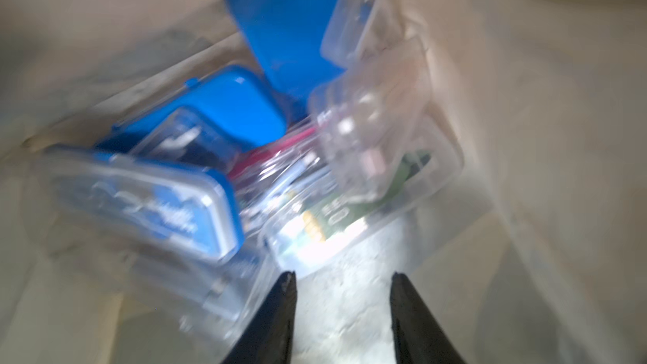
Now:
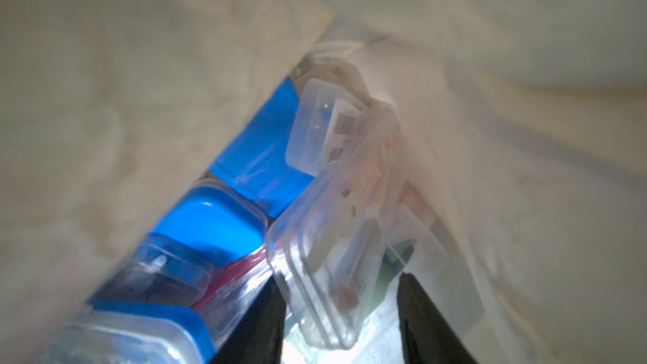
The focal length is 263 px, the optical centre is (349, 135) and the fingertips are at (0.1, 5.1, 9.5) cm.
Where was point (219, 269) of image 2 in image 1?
[245, 153]
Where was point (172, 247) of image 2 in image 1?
[204, 122]
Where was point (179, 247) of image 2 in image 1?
[210, 124]
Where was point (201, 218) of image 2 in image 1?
[233, 96]
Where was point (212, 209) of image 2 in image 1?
[245, 87]
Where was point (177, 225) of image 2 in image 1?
[209, 99]
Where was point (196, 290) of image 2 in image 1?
[224, 165]
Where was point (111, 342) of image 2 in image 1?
[151, 189]
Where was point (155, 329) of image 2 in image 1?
[192, 184]
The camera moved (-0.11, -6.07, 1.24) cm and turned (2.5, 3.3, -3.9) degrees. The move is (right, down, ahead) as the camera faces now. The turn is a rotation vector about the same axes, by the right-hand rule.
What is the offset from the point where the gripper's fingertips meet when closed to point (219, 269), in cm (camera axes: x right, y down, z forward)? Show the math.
Same point in image 1: (245, 153)
Lens distortion: small
Corrected for the turn = (245, 153) rotated by (-2.5, -3.3, 3.9) degrees = (225, 157)
Parallax in y = 157 - 269 = -112 px
Pixels from centre = 157 - 135 = 22 px
Depth = (focal length * move down - pixels from centre * move ahead) / parallax = (263 * (-6.07) - 22 * 1.24) / (-112) = (-1596.41 - 27.28) / (-112) = -1623.69 / (-112) = 14.5 cm
Right of the camera ~ -7.2 cm
Down from the camera ~ 7.0 cm
Offset = (right, down, depth) - fingertips = (-7.2, 7.0, 14.5) - (0.1, 5.1, 9.5) = (-7.3, 1.9, 5.0) cm
Between the fingers? no
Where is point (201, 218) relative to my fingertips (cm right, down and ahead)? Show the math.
Same point in image 1: (233, 96)
Lens distortion: small
Corrected for the turn = (233, 96) rotated by (-2.5, -3.3, 3.9) degrees = (218, 98)
Parallax in y = 98 - 218 = -120 px
Pixels from centre = 98 - 135 = -37 px
Depth = (focal length * move down - pixels from centre * move ahead) / parallax = (263 * (-6.07) - (-37) * 1.24) / (-120) = (-1596.41 - (-45.88)) / (-120) = -1550.53 / (-120) = 12.9 cm
Right of the camera ~ -7.2 cm
Down from the camera ~ 3.8 cm
Offset = (right, down, depth) - fingertips = (-7.2, 3.8, 12.9) - (0.1, 5.1, 9.5) = (-7.3, -1.3, 3.4) cm
Between the fingers? no
